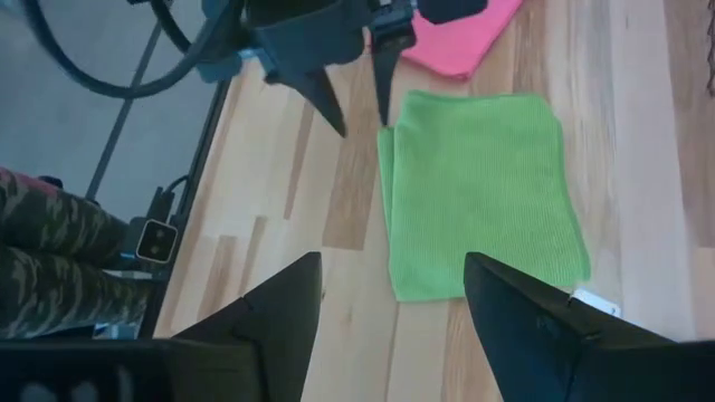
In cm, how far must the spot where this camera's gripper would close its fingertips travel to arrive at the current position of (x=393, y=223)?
24.5

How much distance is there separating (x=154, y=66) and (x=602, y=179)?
2180 mm

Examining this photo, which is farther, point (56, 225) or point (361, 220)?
point (56, 225)

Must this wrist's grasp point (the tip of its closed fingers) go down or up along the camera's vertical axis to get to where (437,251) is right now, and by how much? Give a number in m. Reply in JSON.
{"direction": "down", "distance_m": 0.026}

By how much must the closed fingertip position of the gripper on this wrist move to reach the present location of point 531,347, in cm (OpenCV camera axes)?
(2.4, 1.0, -3.8)

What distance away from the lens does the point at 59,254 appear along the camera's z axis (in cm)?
76.0

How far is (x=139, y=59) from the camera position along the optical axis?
6.509 feet

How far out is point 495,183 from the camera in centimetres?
34.1

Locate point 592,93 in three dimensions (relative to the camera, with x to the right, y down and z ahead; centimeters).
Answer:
(22.1, -10.5, 34.1)

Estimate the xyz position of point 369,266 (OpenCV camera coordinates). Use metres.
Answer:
(0.010, 0.061, 0.354)

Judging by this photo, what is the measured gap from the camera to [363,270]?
1.163 feet

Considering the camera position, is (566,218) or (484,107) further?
(484,107)

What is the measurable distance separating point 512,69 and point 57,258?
35.82 inches

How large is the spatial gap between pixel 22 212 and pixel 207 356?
33.71 inches

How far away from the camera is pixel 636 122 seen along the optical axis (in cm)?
32.0

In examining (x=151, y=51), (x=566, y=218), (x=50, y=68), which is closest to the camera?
(x=566, y=218)

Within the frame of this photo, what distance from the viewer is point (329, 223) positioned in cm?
38.3

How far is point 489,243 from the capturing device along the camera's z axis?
325 millimetres

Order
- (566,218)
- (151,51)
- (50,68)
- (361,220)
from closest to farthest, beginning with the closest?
(566,218) → (361,220) → (151,51) → (50,68)

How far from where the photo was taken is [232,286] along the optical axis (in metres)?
0.394

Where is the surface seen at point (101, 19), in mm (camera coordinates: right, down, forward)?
(-1614, -1152, 2250)

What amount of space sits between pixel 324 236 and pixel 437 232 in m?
0.116

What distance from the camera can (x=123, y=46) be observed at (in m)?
2.077

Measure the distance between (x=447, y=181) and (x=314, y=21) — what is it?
22.5 cm

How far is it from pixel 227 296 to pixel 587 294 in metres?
0.343

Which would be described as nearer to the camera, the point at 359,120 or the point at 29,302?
the point at 359,120

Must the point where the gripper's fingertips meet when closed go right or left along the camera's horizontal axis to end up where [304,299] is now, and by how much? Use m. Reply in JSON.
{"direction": "left", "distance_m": 0.023}
